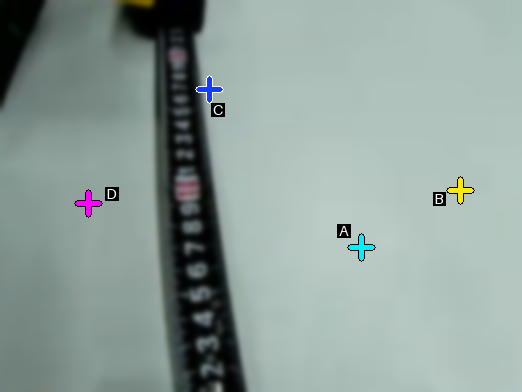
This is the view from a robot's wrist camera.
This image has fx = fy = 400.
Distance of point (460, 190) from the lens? It's 19.2 cm away.
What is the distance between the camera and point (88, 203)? It's roughly 18.0 cm from the lens.
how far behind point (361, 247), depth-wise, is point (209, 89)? 5.0 cm, approximately.
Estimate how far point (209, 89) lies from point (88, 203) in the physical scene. 9.4 cm or so.
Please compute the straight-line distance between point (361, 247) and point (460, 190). My estimate is 6.8 cm.
